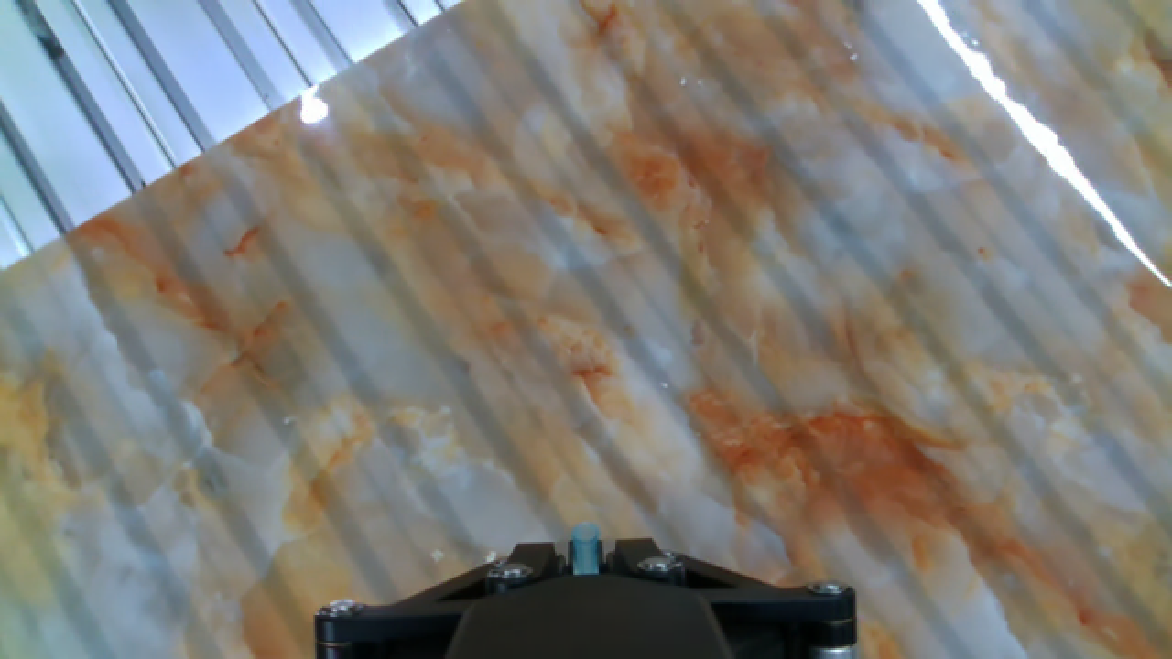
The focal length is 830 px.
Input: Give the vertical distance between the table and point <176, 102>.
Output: 0.0 cm.
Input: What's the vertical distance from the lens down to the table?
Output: 39.8 cm.
